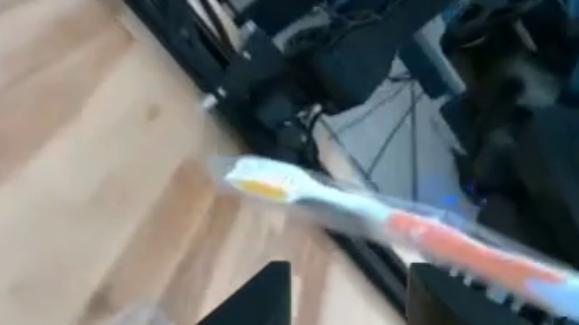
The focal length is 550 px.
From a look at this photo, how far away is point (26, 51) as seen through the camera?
0.41m

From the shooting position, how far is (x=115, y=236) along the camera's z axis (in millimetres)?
386

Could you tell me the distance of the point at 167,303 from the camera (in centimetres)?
39.3

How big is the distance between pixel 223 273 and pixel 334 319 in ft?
0.53

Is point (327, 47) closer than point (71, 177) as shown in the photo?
No

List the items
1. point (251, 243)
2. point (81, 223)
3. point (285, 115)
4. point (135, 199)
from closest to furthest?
1. point (81, 223)
2. point (135, 199)
3. point (251, 243)
4. point (285, 115)

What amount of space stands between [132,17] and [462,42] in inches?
12.67

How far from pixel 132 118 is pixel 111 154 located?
0.166ft

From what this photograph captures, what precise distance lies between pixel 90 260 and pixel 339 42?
0.31 m

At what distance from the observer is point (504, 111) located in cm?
28.1

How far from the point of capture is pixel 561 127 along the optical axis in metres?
0.22

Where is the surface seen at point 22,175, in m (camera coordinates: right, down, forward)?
(-0.170, 0.009, 0.350)

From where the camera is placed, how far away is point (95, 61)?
18.11 inches

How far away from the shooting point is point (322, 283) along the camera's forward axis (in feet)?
1.90

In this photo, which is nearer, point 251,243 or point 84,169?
point 84,169

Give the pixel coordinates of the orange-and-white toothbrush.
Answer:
(467, 250)

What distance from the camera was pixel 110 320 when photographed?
13.67 inches

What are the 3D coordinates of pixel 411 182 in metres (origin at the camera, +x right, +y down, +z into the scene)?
(0.851, 0.144, 3.792)
